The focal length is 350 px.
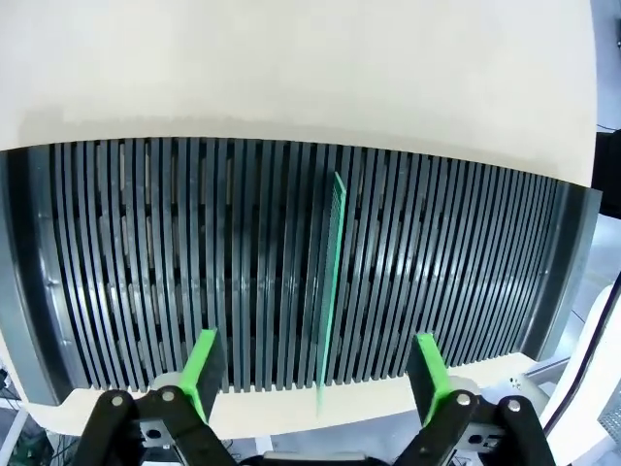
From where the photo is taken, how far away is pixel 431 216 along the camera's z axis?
0.230 meters

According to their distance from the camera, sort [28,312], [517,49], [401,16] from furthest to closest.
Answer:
[517,49], [401,16], [28,312]

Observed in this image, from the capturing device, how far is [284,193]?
205mm

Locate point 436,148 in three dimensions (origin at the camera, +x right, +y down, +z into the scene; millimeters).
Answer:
(94, -71, 241)

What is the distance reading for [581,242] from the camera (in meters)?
0.250

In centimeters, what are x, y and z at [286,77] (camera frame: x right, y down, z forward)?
(-1.5, -10.5, 20.2)

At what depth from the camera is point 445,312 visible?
26.2 centimetres

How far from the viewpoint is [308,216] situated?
213mm

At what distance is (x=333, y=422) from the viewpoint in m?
0.302

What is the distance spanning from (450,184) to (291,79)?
0.129 m

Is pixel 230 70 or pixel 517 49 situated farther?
pixel 517 49

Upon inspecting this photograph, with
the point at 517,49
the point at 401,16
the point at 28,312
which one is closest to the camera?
the point at 28,312

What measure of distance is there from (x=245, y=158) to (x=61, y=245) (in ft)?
0.425

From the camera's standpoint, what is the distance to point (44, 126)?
0.562 feet

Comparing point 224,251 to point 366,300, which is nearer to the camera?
point 224,251

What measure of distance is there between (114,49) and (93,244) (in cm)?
12.4

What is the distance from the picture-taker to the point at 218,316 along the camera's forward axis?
0.716ft

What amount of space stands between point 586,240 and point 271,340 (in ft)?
0.967

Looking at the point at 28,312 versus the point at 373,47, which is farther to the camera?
the point at 373,47

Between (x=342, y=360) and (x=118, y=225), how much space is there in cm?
18.3

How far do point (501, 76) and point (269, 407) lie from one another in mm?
345

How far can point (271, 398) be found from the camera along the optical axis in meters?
0.276

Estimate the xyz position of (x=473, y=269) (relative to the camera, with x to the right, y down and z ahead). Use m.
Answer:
(0.129, 0.021, 0.254)
